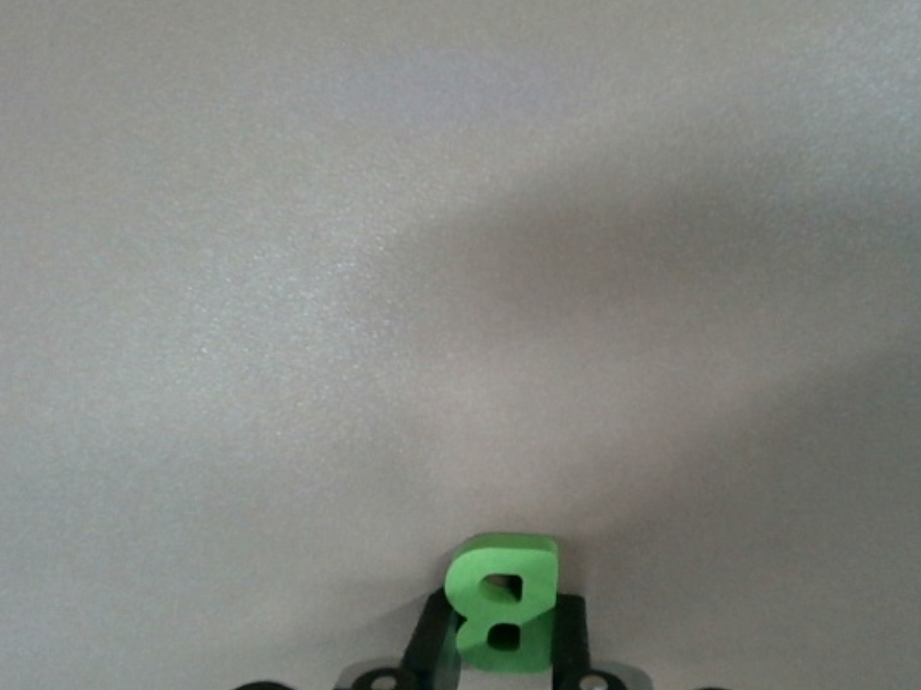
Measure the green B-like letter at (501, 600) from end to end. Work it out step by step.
Real size ~ 3.3 cm
Endpoints: (501, 533), (501, 672)
Apparent size = 672 - 533 = 139 px
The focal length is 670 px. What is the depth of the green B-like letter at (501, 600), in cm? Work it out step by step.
Depth = focal length * real size / apparent size = 670 * 3.3 / 139 = 15.9 cm
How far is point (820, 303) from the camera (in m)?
0.14
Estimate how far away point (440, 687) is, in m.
0.13
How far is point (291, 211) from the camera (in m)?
0.14
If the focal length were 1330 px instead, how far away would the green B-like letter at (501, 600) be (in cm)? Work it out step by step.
Depth = focal length * real size / apparent size = 1330 * 3.3 / 139 = 31.6 cm
